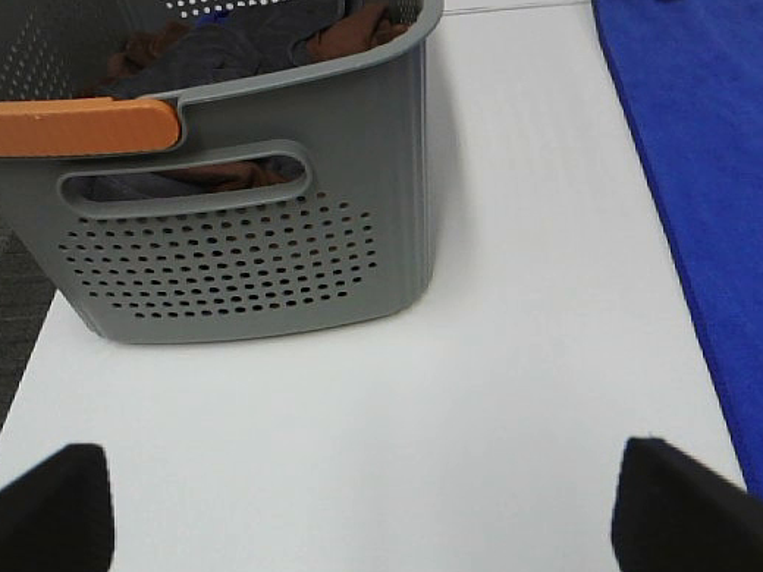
Operator: Looking at this frame, should the TCP go left to align with the orange rim grip at (35, 122)? Return a boolean.
Robot: True
Operator: Tell me the along-axis distance from the gripper's tips to the orange rim grip at (35, 122). Measure in inches.
Robot: 8.9 inches in the pointing direction.
Operator: Which direction and how far sideways to align the fingertips with the grey plastic basket at (250, 232)? Measure in inches.
Robot: 2.2 inches left, approximately.
Operator: If we only count the gripper's forward direction, how far is the grey plastic basket at (250, 232) from the fingertips? Measure in inches.
Robot: Roughly 10.9 inches ahead of the tips.
Operator: For the gripper to line up with the orange rim grip at (35, 122), what vertical move in the gripper's frame is needed? Measure in inches.
Robot: Go 1.3 inches up.
